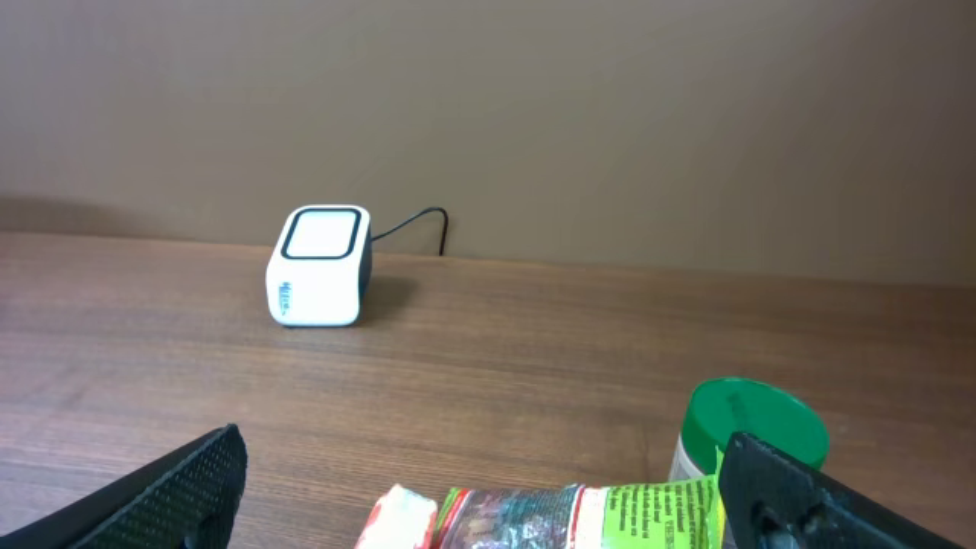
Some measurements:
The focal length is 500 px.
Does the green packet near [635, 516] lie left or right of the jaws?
Right.
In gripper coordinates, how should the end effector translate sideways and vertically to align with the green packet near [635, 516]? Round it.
7cm right, 12cm down.
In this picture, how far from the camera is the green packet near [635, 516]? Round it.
~22cm.
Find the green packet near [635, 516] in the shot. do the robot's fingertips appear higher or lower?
Higher.
